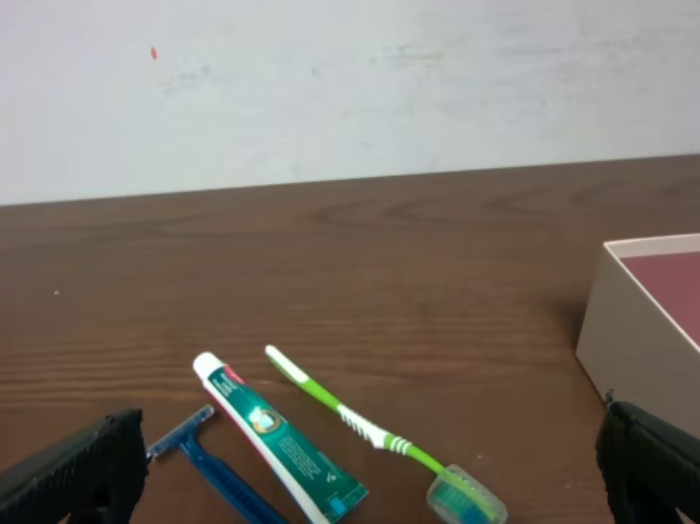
Operator: After a 7 cm push forward along its pointing axis, is the end effector still shy of the Pantene tube? True or false?
Robot: True
Operator: After a 4.6 cm push forward along its pointing axis, is the end effector still shy of the green toothbrush? True or false?
Robot: True
Operator: Relative to the hand, does the green toothbrush fall on the left or right?
Robot: right
